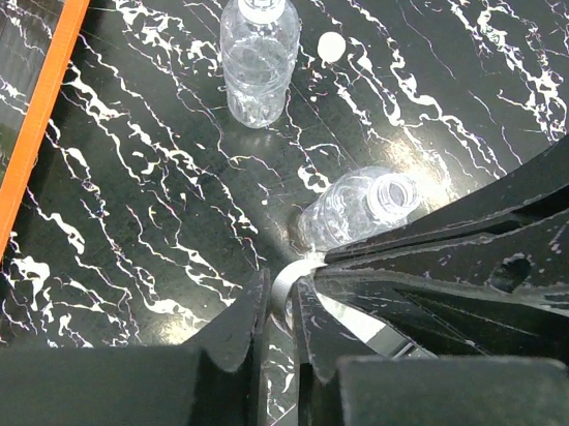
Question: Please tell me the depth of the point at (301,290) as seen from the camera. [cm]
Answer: 12.6

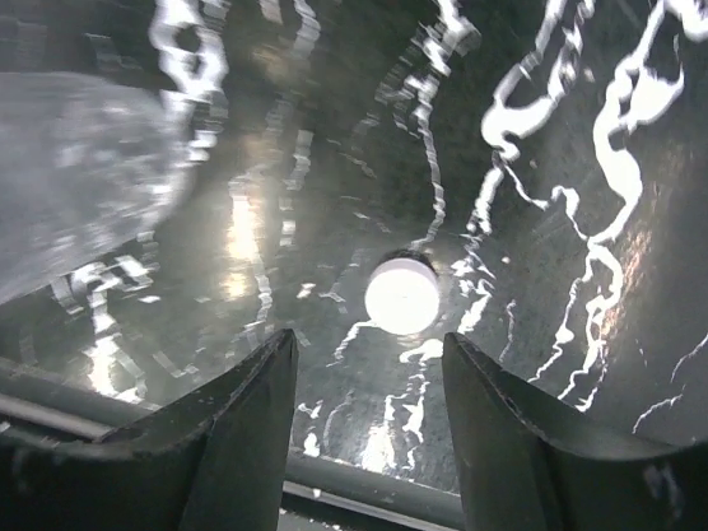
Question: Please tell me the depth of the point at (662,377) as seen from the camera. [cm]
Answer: 20.9

